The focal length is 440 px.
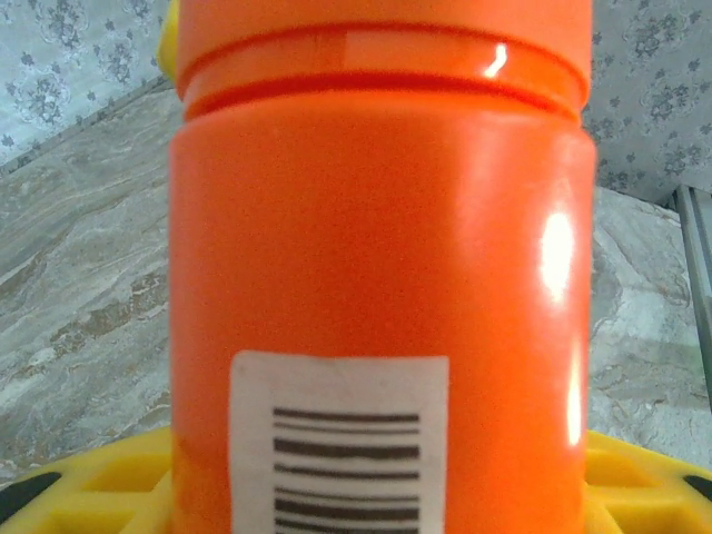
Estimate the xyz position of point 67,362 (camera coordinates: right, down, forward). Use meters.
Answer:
(-0.221, 0.071, 0.325)

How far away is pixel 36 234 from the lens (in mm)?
400

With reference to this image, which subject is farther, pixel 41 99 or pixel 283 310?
pixel 41 99

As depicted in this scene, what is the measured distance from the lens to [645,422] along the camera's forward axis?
357mm

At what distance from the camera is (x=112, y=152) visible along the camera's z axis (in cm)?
49.1

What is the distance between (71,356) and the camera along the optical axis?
32.9 centimetres

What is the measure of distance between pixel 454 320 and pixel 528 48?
0.030m

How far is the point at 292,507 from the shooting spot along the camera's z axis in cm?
4.8

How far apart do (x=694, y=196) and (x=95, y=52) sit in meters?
0.800

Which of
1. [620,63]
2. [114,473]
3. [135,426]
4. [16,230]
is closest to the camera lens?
[114,473]

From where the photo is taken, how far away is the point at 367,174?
0.043 m

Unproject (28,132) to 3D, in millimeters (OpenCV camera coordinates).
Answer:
(-366, -148, 475)

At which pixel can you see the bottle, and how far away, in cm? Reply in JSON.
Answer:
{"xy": [378, 256], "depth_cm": 4.4}

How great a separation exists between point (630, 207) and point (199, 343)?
24.79 inches

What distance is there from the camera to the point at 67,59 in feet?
1.599

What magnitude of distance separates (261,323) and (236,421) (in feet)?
0.039

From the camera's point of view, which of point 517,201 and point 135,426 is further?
point 135,426

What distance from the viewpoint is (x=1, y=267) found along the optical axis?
1.222 feet
